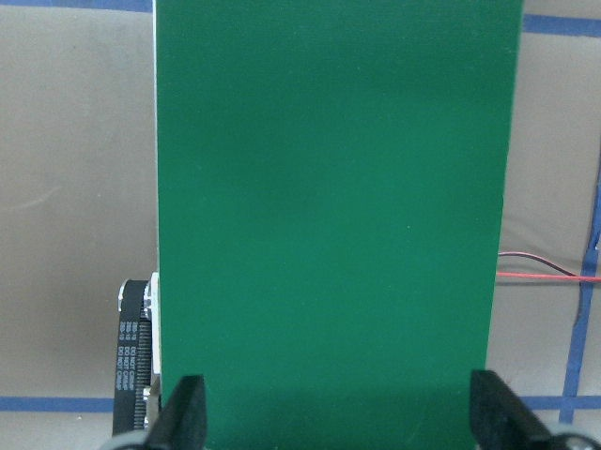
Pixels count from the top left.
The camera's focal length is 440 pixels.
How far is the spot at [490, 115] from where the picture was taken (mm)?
183
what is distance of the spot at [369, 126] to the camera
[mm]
182
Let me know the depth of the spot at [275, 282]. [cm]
19.2
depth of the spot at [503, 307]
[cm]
27.7
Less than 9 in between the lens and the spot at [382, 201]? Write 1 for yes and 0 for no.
1
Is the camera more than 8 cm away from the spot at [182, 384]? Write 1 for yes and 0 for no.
1
